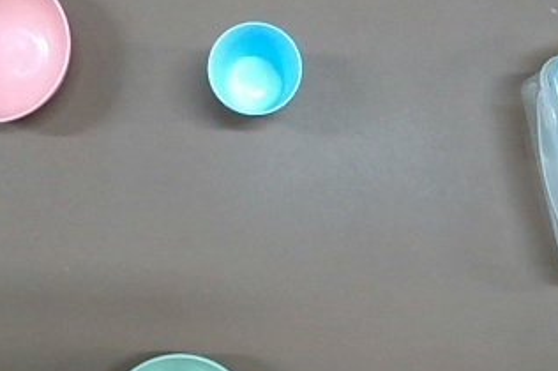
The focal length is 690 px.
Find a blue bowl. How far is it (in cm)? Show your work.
Position in the image: (256, 59)
Endpoints: (255, 22), (255, 115)
Size in the image = 115 - 22 = 93 px
Real size: about 8.6 cm
Depth = focal length * real size / size in the image = 690 * 8.6 / 93 = 63.8 cm
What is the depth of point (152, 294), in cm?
63.3
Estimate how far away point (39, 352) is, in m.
0.630
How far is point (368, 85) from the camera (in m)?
0.639
